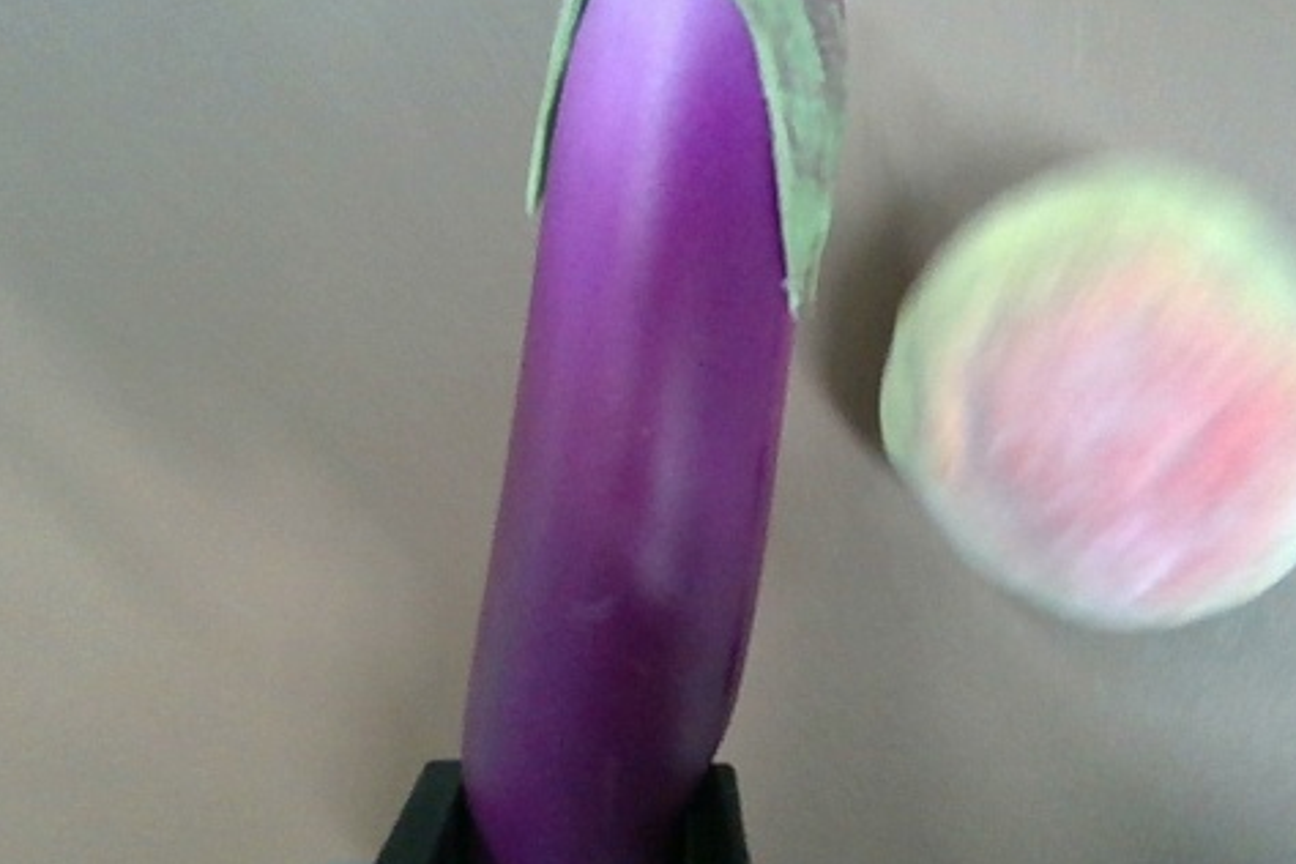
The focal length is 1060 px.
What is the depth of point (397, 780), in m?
0.259
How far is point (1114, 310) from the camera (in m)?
0.153
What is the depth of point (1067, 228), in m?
0.161
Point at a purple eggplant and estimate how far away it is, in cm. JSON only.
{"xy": [684, 165], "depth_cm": 11.7}
